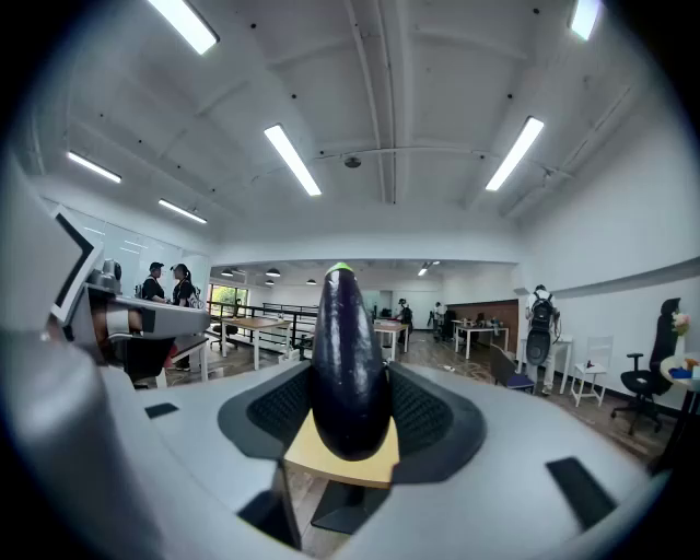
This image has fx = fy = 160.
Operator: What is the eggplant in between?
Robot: The gripper's two dark jaws
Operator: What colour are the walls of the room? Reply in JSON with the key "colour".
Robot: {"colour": "white"}
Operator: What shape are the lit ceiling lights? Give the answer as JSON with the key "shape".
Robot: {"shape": "long rectangle"}
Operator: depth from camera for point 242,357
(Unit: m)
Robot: Around 2.9 m.
